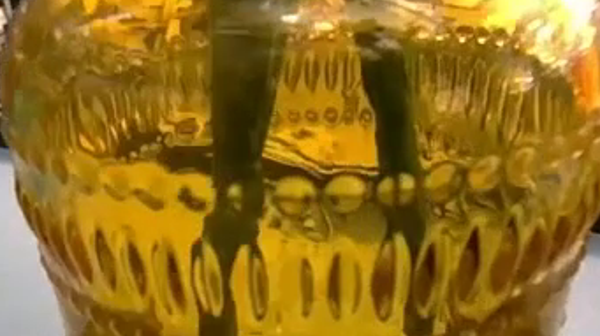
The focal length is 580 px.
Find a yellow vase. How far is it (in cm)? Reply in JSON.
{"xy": [315, 108], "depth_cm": 5.5}
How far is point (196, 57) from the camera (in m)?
0.06
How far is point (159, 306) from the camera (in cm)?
6.2
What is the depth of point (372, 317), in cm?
6.0
